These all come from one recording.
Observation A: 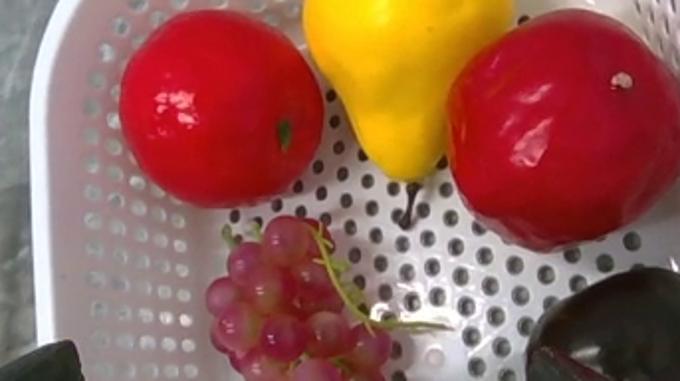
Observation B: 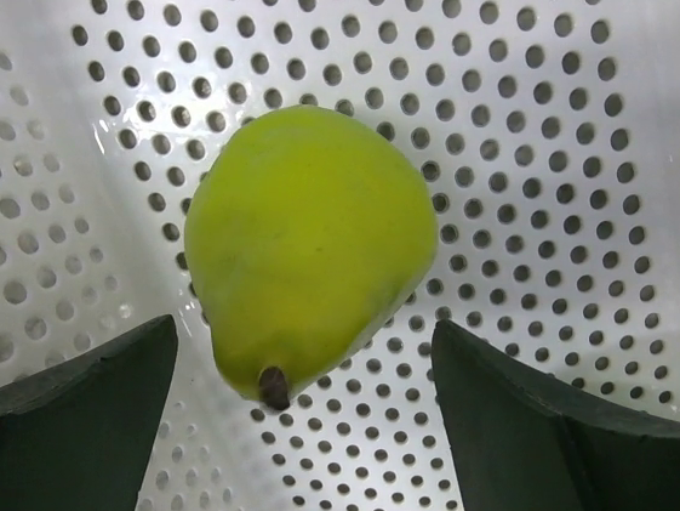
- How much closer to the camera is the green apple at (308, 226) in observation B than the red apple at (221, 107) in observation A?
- 16.9 cm.
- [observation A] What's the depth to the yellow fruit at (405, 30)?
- 26.5 cm.
